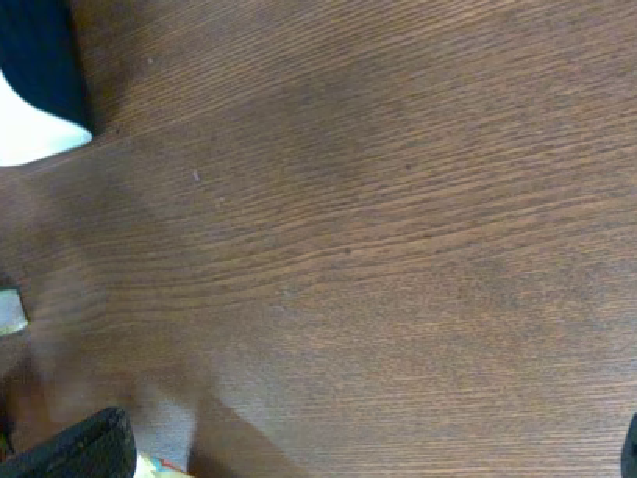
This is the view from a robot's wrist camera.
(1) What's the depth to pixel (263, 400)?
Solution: 11.0 in.
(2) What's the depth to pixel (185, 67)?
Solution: 11.5 in.
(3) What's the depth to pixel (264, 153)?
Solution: 10.7 in.
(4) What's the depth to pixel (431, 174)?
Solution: 9.2 in.
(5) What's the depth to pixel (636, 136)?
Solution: 7.6 in.
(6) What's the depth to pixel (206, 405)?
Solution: 11.7 in.
